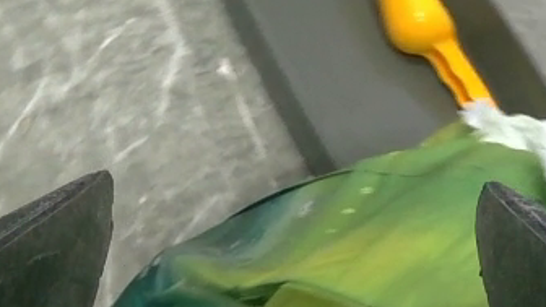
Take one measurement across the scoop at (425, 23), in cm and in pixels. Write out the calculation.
True size: about 5.6 cm
Edges: (392, 41), (447, 13)
Apparent size = sqrt((447 - 392)^2 + (41 - 13)^2) = 62 px
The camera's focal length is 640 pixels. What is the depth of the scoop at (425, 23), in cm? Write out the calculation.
Depth = focal length * true size / apparent size = 640 * 5.6 / 62 = 57.8 cm
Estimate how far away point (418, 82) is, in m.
0.61
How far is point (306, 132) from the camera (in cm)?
48.5
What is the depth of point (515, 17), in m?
0.73
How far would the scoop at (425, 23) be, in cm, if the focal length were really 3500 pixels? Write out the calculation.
Depth = focal length * true size / apparent size = 3500 * 5.6 / 62 = 316.1 cm
